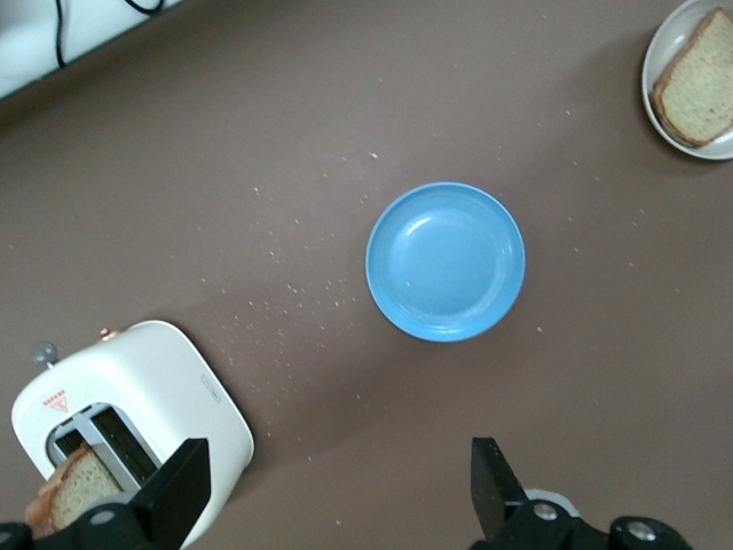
Prompt: If the toaster were pushed to the left in the image, would it end up nearer the photo's centre?
Response: no

Prompt: Splitting the image down the middle, would the left piece hold more or less of the toaster than the right piece?
Response: more

